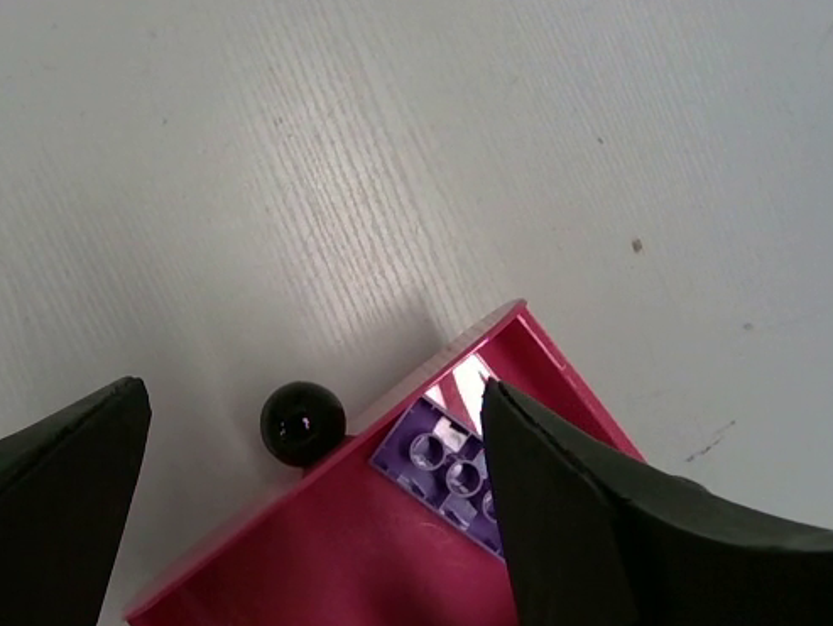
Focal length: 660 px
Quick check: is the purple lego at (430, 452) to the left of the end effector? Write 1 for yes and 0 for no.
Answer: 0
Which way across the photo must the black knob at (301, 423) be dragged so that it reaches the purple lego at (430, 452)? Answer right or left.
Answer: Right.
gripper goes 5cm forward, fingertips past the purple lego at (430, 452)? Write 1 for yes and 0 for no.
Answer: 1
